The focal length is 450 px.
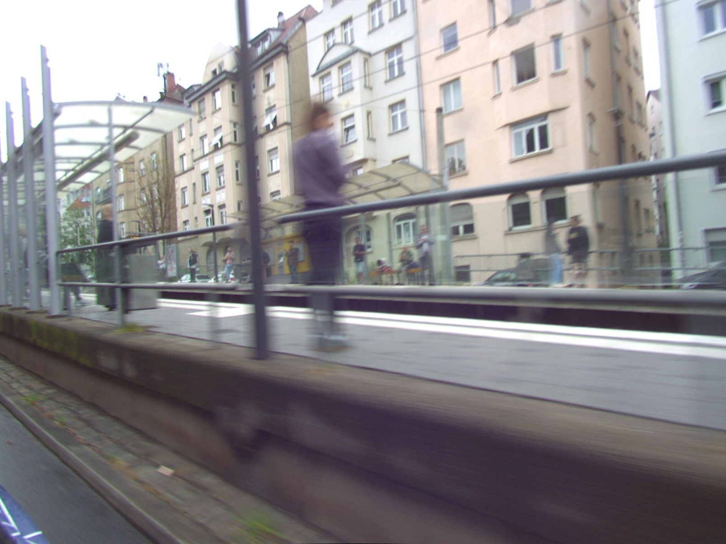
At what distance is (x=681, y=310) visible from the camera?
27.4 ft

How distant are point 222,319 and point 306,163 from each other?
2.54m

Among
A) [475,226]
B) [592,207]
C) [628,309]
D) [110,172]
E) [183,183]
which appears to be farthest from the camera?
[183,183]

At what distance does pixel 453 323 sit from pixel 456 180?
87.3 inches

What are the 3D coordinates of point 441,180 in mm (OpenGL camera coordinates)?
(349, 397, -2019)

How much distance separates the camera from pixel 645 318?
30.4 feet

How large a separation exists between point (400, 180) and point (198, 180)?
106 ft

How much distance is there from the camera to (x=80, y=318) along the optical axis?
5818 mm

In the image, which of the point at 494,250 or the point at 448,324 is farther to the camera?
the point at 494,250

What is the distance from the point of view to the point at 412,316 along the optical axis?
1318 centimetres

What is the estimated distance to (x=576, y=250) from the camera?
1120 centimetres

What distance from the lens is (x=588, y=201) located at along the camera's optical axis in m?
19.8

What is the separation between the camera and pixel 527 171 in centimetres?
172

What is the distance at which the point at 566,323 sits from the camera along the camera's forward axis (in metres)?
10.3

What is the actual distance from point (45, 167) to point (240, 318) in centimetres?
379

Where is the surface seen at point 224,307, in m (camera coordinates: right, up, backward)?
(-2.00, -0.50, -6.51)

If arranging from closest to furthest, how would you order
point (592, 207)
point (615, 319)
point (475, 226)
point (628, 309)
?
point (475, 226), point (628, 309), point (615, 319), point (592, 207)

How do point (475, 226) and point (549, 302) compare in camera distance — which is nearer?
point (475, 226)

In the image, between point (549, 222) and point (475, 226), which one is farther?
point (549, 222)

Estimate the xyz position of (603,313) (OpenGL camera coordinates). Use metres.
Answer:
(5.13, -0.85, -9.75)

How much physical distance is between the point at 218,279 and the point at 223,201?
37.4 metres

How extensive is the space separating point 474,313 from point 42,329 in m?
9.30

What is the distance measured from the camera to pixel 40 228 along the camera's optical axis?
278 inches
